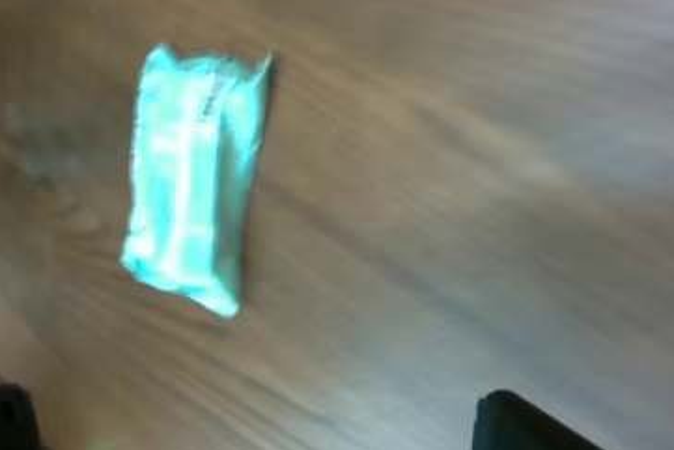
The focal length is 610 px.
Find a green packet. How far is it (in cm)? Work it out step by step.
Position in the image: (200, 94)
Edges: (175, 292), (208, 54)
Size in the image = sqrt((208 - 175)**2 + (292 - 54)**2) = 240 px
Actual size ~ 12.7 cm
Depth = focal length * actual size / size in the image = 610 * 12.7 / 240 = 32.3 cm
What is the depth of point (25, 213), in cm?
45.0
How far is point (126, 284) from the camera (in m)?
0.39
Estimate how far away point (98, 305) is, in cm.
40.7
